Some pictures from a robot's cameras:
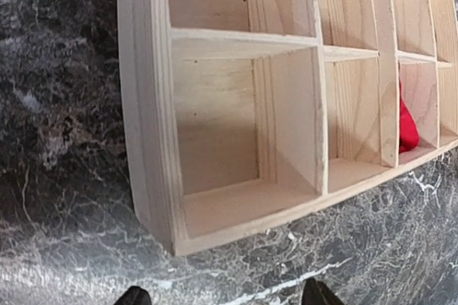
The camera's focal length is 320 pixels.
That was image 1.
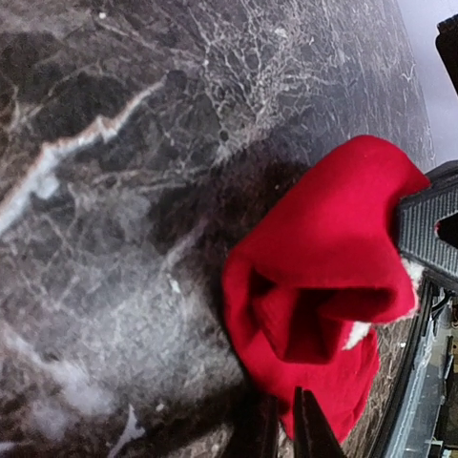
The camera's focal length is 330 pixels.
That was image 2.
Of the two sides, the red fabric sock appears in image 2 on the right.
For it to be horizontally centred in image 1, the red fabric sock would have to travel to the left.
